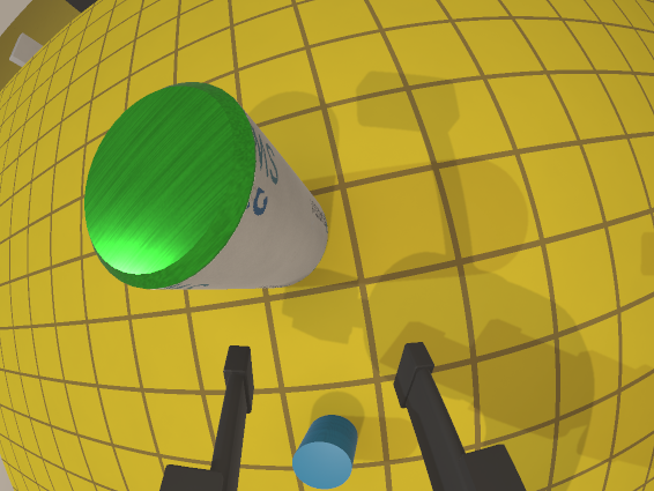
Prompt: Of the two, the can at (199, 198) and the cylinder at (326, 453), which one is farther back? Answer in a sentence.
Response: Of the pair the can at (199, 198) and the cylinder at (326, 453), the one farther out is the cylinder.

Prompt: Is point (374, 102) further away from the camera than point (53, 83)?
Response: no

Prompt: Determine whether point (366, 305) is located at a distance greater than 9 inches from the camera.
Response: no

